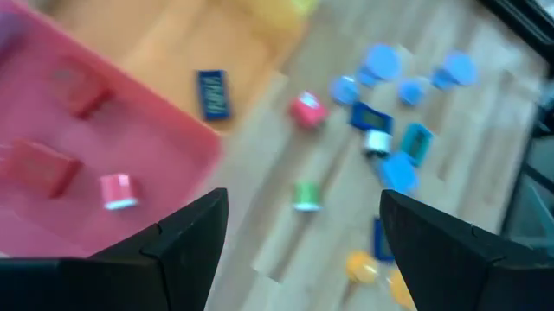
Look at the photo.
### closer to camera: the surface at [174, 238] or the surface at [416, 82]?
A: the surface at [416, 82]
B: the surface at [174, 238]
B: the surface at [174, 238]

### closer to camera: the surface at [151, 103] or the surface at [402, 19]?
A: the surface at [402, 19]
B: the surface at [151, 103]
B: the surface at [151, 103]

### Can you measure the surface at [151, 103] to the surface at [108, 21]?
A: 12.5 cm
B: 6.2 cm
A: 12.5 cm

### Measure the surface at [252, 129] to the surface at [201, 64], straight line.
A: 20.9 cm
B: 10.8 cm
B: 10.8 cm

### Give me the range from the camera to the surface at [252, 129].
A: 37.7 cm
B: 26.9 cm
A: 37.7 cm

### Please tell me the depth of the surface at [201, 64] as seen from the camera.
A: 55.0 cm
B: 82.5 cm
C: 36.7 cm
C: 36.7 cm

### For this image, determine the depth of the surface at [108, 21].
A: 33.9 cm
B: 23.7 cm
A: 33.9 cm

